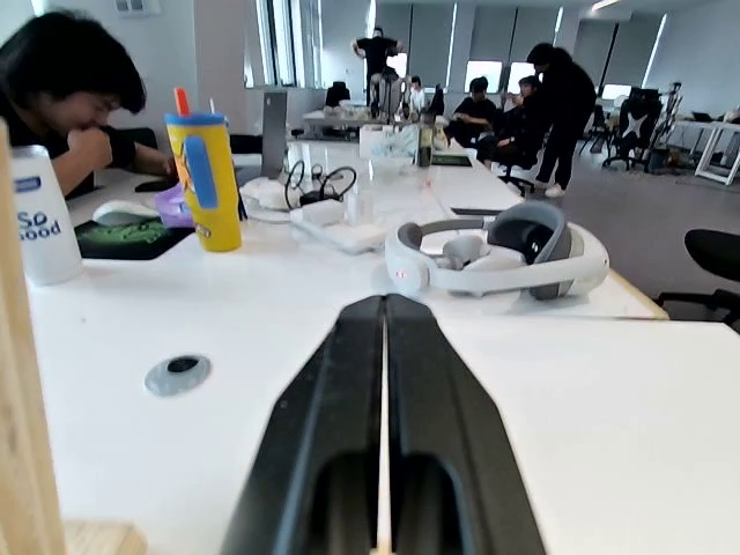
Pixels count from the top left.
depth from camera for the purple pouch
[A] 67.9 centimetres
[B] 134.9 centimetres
[A]
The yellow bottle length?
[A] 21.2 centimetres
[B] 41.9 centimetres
[A]
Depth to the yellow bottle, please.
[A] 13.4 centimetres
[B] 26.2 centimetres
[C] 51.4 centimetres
[C]
